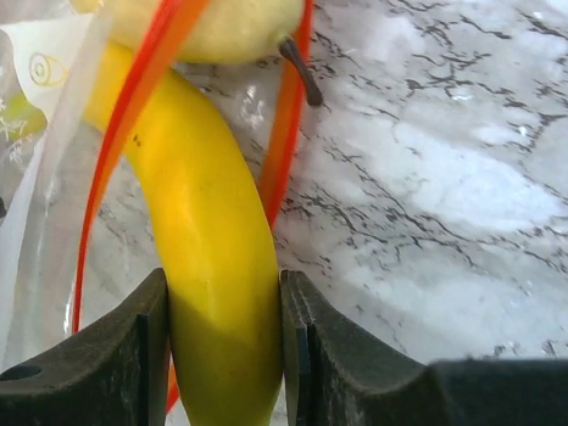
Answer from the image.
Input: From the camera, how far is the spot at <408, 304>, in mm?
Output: 168
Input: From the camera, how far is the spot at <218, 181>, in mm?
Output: 134
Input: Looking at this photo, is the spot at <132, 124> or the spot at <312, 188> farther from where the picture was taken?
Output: spot at <312, 188>
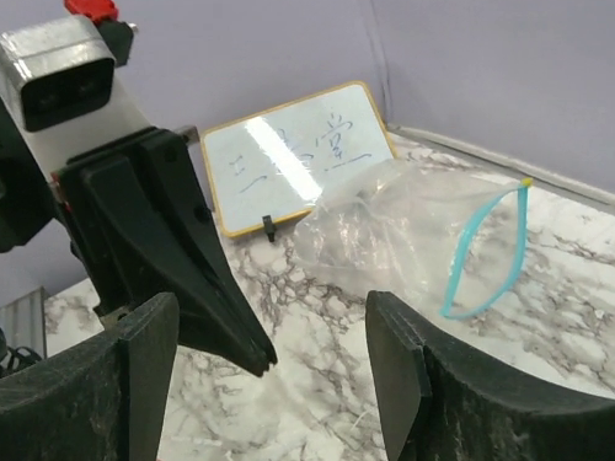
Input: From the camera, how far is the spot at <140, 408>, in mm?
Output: 108
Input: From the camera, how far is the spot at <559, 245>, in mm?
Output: 580
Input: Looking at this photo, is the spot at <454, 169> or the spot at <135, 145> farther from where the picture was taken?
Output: spot at <454, 169>
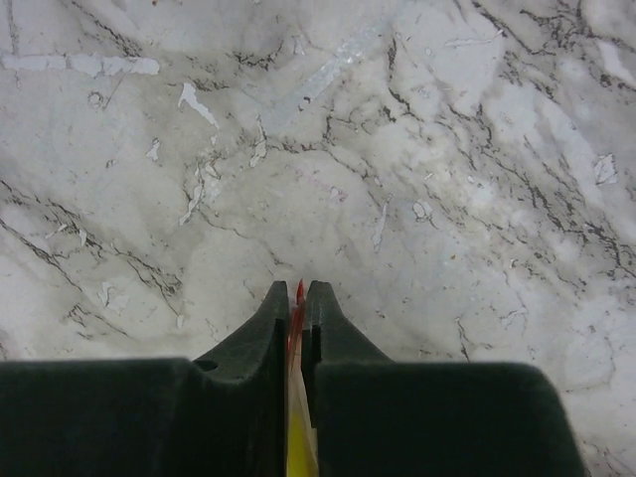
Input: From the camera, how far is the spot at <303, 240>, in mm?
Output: 160
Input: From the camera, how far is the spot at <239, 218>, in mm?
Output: 160
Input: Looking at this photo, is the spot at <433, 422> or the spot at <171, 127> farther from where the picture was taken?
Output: spot at <171, 127>
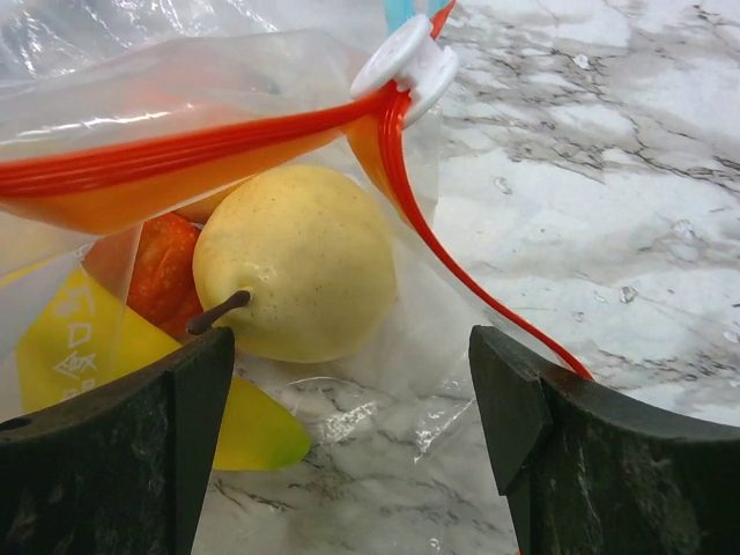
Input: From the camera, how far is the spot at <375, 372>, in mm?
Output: 198
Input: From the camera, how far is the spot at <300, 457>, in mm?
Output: 176
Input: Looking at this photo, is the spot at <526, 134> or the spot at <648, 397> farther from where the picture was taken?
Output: spot at <526, 134>
